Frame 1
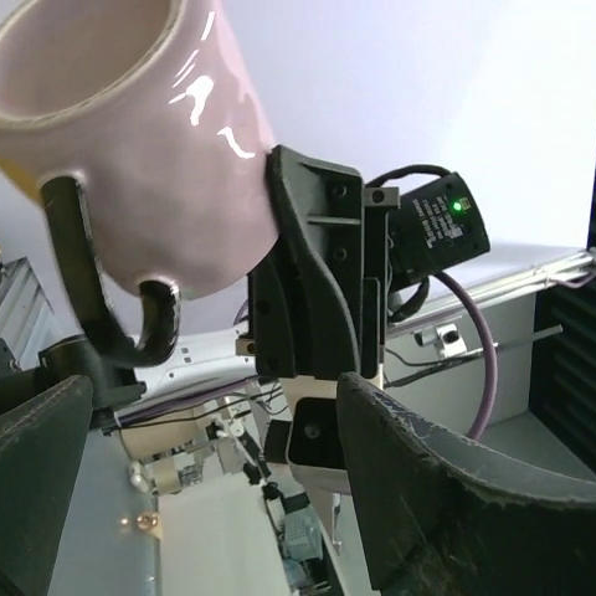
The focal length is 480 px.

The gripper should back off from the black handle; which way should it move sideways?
Right.
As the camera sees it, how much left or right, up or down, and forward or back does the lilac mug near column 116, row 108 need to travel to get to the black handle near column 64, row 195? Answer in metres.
Left 0.015 m, down 0.020 m, forward 0.006 m.
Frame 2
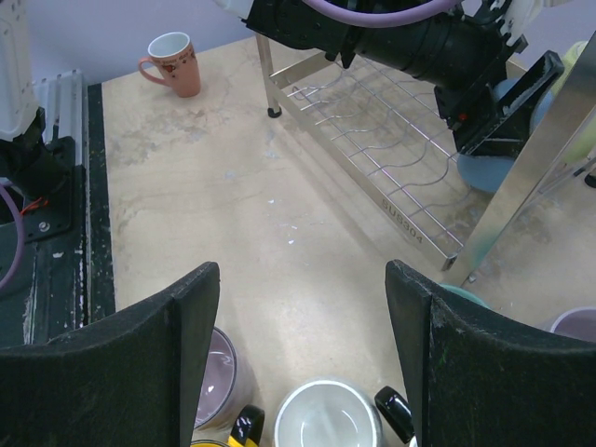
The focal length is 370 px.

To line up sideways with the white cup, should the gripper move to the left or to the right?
Right.
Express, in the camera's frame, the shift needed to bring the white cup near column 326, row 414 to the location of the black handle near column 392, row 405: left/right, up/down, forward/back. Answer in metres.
Right 0.046 m, up 0.029 m, back 0.046 m.
